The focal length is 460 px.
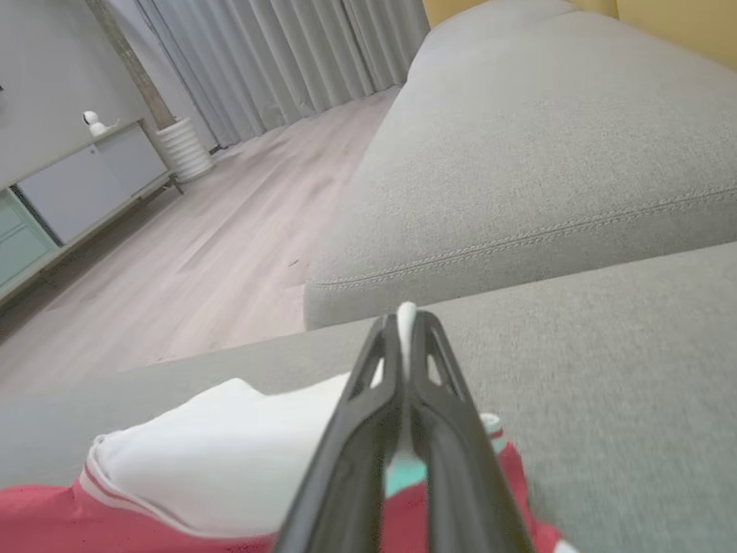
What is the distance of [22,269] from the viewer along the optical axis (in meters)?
1.993

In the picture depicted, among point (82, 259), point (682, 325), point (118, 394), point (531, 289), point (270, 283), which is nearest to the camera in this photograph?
point (682, 325)

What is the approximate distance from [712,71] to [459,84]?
0.431 m

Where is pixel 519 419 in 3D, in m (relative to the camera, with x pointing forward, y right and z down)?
(0.194, 0.066, 0.062)

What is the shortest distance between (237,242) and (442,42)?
1029mm

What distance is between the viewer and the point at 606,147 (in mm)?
438

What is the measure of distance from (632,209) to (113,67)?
3.448m

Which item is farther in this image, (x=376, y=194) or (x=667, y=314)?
(x=376, y=194)

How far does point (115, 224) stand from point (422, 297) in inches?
116.44

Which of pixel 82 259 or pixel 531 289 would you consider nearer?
pixel 531 289

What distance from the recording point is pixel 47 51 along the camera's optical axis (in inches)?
103.29

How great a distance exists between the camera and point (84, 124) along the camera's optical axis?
2731 mm

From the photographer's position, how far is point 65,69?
2700 millimetres

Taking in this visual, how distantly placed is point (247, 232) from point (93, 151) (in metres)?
1.177

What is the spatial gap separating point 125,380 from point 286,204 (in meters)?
1.627

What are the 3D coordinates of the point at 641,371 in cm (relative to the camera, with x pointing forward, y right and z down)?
(19.2, 12.0, 4.2)

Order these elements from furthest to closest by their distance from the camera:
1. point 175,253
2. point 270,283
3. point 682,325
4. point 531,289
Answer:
point 175,253 → point 270,283 → point 531,289 → point 682,325

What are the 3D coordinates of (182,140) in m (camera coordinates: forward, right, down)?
(3.144, -1.219, -0.897)

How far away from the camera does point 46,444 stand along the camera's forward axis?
349 millimetres

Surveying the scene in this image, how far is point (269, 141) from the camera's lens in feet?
11.121

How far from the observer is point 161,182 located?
2.852m

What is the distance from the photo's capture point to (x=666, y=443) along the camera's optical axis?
0.523 ft

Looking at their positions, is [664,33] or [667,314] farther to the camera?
[664,33]
